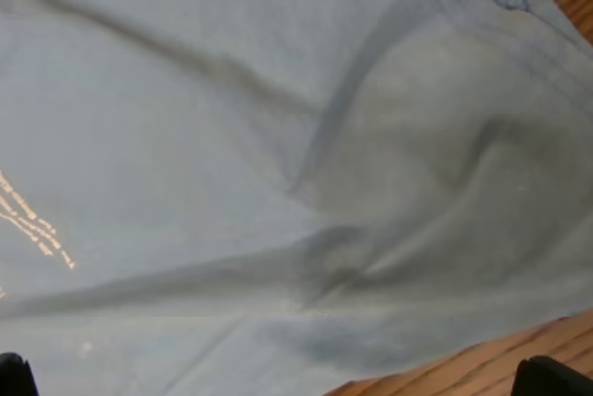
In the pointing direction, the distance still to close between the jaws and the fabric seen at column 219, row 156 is 16.4 cm.
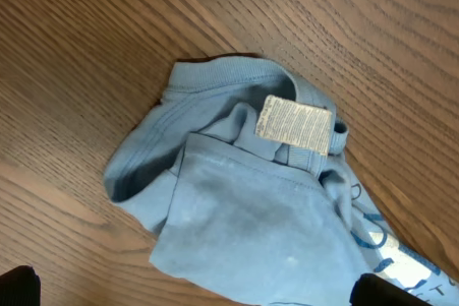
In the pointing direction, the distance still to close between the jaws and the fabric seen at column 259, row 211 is 11.6 cm.
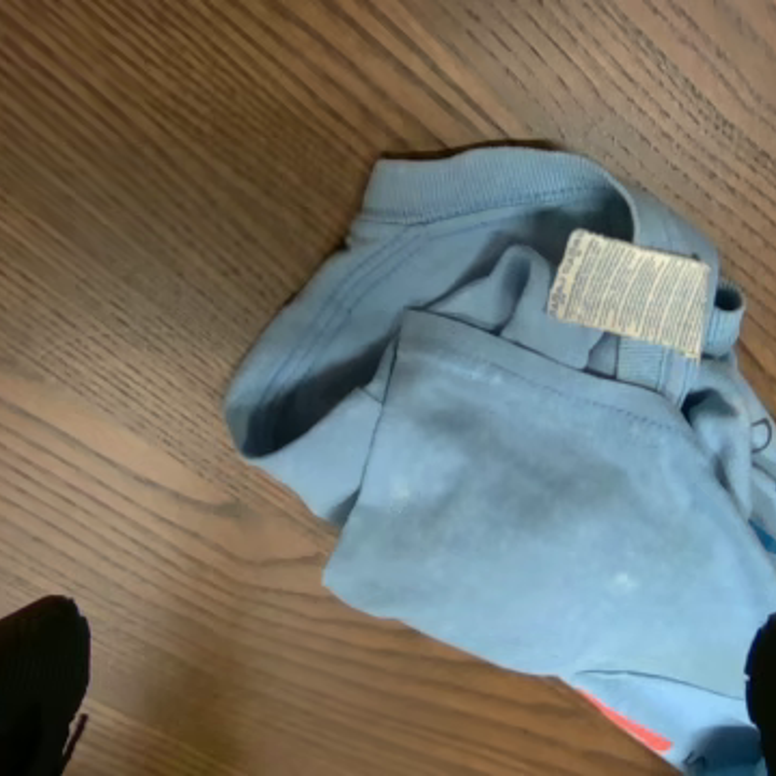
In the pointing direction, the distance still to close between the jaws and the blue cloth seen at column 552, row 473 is 11.7 cm.
